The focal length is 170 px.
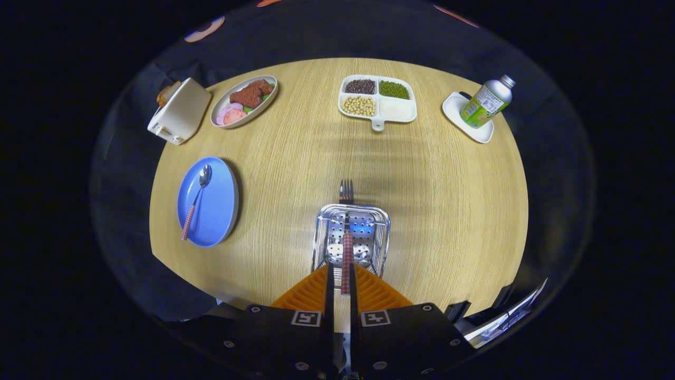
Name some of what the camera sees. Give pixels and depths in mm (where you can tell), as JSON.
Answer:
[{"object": "spoon", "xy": [189, 221]}, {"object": "holder", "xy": [352, 237]}, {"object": "plate", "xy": [216, 221], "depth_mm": 272}]

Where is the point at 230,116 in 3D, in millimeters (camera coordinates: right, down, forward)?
(-267, -220, 306)

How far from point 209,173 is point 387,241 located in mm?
377

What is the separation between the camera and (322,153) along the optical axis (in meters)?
0.283

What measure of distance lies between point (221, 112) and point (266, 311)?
1.604 ft

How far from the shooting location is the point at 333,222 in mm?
247

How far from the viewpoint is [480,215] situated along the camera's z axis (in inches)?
9.27

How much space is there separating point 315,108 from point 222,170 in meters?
0.236

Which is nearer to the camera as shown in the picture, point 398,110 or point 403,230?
point 403,230

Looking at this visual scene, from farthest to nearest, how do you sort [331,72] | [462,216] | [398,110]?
1. [331,72]
2. [398,110]
3. [462,216]

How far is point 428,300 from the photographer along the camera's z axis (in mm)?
218

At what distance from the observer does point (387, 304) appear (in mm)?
78

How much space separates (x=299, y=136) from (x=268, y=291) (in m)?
0.332

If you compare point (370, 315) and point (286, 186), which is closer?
point (370, 315)

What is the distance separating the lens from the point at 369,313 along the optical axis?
6.6 cm

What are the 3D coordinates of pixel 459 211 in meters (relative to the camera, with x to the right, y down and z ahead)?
(0.198, 0.029, 0.241)

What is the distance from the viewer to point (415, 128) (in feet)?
0.908

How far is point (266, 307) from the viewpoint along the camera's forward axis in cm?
6.6
